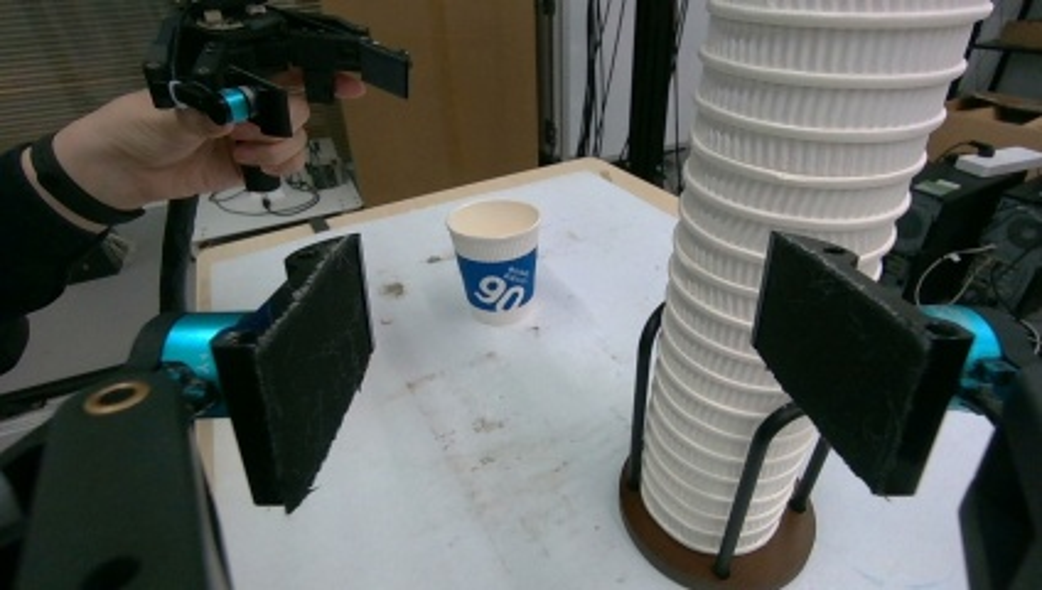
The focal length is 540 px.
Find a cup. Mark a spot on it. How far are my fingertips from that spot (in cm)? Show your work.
Where the fingertips would meet: pixel (563, 325), depth ≈ 11.2 cm
Cup: pixel (500, 301), depth ≈ 45.5 cm
Ahead = object depth − fingertip depth = 45.5 − 11.2 = 34.3 cm
Right of the fingertips ≈ -2.6 cm
Down from the fingertips ≈ -0.1 cm
Total distance = √(ahead² + right² + down²) = √(34.3² + (-2.6)² + (-0.1)²) = 34.4 cm
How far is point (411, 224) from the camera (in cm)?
65.5
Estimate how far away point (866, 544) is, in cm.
28.6
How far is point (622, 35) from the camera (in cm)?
159.4
